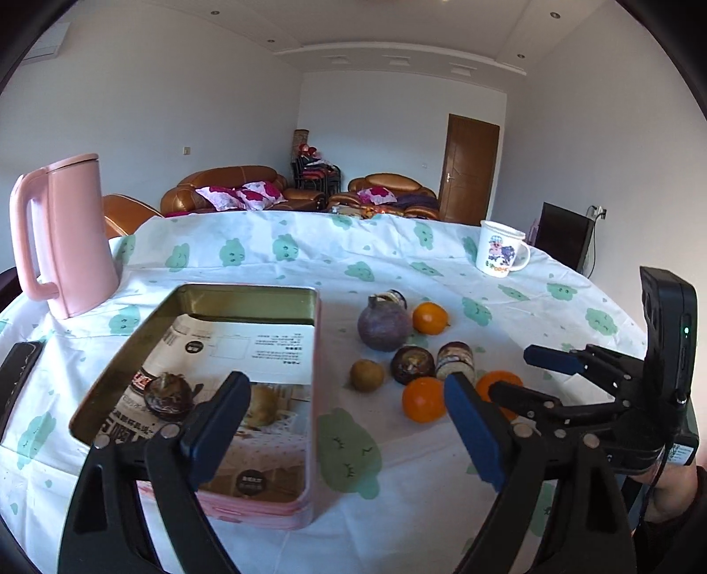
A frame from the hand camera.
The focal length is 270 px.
1. depth check: the surface at 543,419 beyond the surface at 114,293? Write 1 for yes and 0 for no.
0
2. What distance is the surface at 269,454 from the camera at? A rough figure will do.
15 cm
3. Distance, the surface at 465,202 to the surface at 503,351? A rough figure will do.
445 cm
4. Depth estimate for the surface at 465,151, please. A rough figure will do.
359 cm
5. 900 cm — is the surface at 300,170 closer than that to the camera? Write 1 for yes and 0 for no.
1
